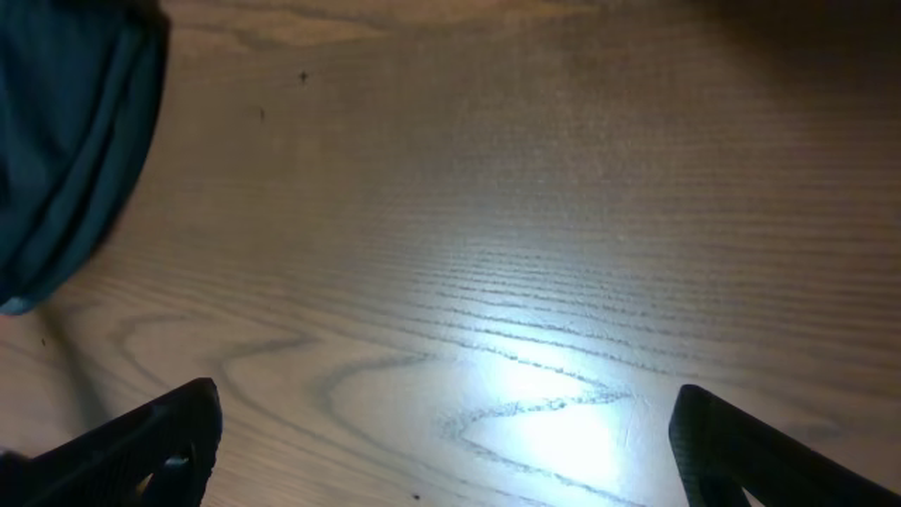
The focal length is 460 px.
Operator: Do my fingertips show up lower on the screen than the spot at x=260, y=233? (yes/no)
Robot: Yes
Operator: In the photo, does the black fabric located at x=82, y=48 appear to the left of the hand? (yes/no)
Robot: Yes
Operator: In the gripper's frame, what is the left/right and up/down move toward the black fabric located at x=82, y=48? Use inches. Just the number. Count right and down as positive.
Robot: (-9.8, -2.7)
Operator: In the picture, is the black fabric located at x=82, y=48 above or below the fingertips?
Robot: Above
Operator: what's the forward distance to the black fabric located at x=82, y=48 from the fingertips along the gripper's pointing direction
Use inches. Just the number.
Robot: 10.3
